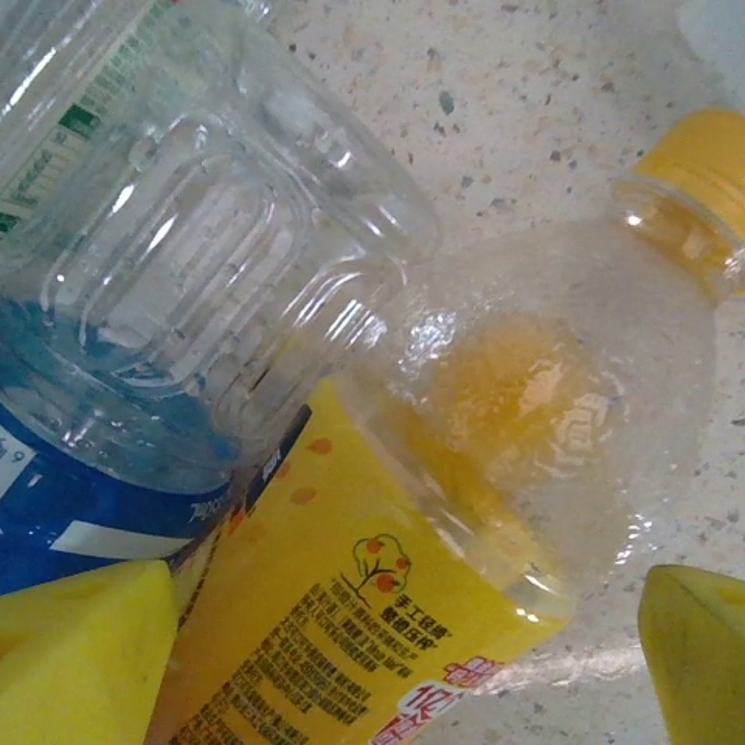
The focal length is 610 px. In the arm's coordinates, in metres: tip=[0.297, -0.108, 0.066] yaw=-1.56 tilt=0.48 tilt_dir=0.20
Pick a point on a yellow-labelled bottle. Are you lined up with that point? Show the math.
Yellow-labelled bottle: pixel (495, 453)
Spot straight below the gripper: (405, 593)
Offset right in the picture ≈ 0.013 m
Offset up in the picture ≈ 0.022 m
Picture right, in the arm's axes = (cos(yaw), sin(yaw)) = (cos(-1.56), sin(-1.56)) = (0.011, -1.000)
Picture up, in the arm's axes = (-sin(yaw), cos(yaw)) = (1.000, 0.011)
Move = offset right · picture right + offset up · picture up = 0.013 · (0.011, -1.000) + 0.022 · (1.000, 0.011) = (0.022, -0.013) m
Target = tip + move = (0.297, -0.108) + (0.022, -0.013) = (0.319, -0.121) m
Length of the move = √(0.022² + (-0.013)²) = 0.026 m
Lined up (within 0.02 m)? 0.026 ≥ 0.02, so no
